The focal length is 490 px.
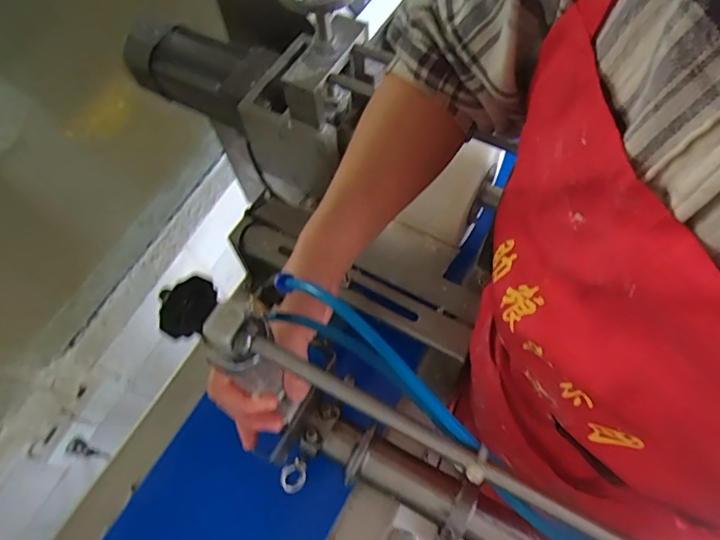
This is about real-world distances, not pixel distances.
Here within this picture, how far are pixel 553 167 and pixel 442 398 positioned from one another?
14.30 inches

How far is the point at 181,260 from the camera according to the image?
116.4 cm

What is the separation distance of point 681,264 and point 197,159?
1.158 m

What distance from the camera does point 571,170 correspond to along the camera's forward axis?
0.235m

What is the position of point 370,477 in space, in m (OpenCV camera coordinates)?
(0.010, 0.191, 0.446)

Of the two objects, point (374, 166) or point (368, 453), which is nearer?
point (374, 166)

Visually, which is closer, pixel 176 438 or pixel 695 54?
pixel 695 54

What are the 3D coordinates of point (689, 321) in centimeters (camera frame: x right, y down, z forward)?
(13.3, 2.1, 19.6)

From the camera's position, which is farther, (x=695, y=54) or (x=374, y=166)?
(x=374, y=166)

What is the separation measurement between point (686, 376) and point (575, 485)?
0.200m

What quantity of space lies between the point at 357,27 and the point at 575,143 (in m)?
0.375

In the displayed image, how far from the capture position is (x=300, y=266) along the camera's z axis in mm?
359

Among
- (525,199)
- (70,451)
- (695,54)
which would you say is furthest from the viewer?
(70,451)

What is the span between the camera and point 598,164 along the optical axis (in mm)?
218

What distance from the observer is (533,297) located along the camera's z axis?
12.11 inches

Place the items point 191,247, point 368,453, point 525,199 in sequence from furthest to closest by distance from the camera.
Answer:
1. point 191,247
2. point 368,453
3. point 525,199

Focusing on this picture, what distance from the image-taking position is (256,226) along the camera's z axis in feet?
1.751

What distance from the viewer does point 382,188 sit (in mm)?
378

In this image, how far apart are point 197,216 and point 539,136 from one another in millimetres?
1012

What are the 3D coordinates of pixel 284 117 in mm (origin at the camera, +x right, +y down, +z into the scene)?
(-85, -172, 554)

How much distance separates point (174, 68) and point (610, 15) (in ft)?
1.852

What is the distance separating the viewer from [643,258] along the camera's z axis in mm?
207

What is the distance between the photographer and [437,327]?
0.483m
